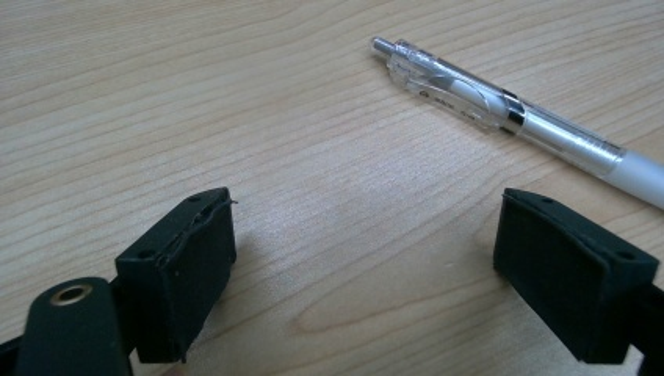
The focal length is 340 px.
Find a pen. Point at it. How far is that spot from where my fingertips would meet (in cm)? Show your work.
Where the fingertips would meet: at (362, 207), depth ≈ 11.2 cm
Pen: at (423, 74), depth ≈ 12.9 cm
Forward = object depth − fingertip depth = 12.9 − 11.2 = 1.7 cm
Right of the fingertips ≈ 2.5 cm
Down from the fingertips ≈ -5.0 cm
Distance = √(forward² + right² + down²) = √(1.7² + 2.5² + (-5.0)²) = 5.8 cm
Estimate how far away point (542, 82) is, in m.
0.14
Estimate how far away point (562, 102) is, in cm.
13.1
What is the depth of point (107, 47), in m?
0.14
